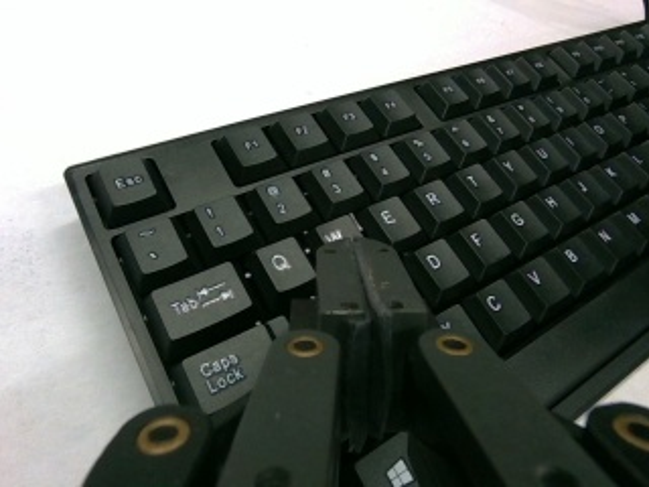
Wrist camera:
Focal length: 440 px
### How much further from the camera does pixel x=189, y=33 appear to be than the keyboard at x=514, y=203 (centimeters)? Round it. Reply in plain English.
From the viewpoint, pixel x=189, y=33 is farther than the keyboard at x=514, y=203 by approximately 4 cm.

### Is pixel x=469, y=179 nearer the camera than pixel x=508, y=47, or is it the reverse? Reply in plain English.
Between pixel x=508, y=47 and pixel x=469, y=179, the nearer to the camera turns out to be pixel x=469, y=179.

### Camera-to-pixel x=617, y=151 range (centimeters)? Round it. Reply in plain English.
From the viewpoint of this photo, pixel x=617, y=151 is 19 cm away.

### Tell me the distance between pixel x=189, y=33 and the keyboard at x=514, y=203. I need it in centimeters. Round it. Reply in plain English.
The actual distance between pixel x=189, y=33 and the keyboard at x=514, y=203 is close to 16 cm.

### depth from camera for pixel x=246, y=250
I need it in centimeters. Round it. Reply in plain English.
The image puts pixel x=246, y=250 at a depth of 12 cm.

